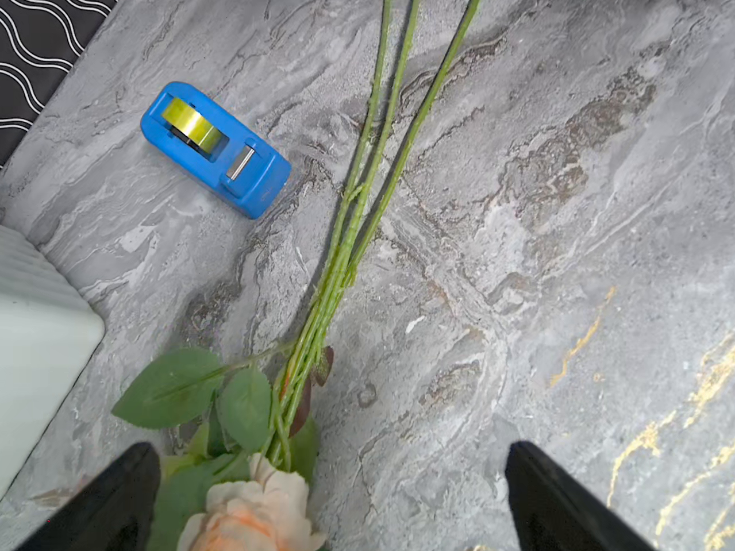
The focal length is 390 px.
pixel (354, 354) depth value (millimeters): 255
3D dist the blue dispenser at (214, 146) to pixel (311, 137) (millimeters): 74
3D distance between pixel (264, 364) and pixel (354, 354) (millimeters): 64
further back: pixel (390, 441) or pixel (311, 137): pixel (311, 137)
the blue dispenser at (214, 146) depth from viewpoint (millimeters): 262
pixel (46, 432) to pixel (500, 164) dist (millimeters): 386
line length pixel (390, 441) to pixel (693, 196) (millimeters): 217
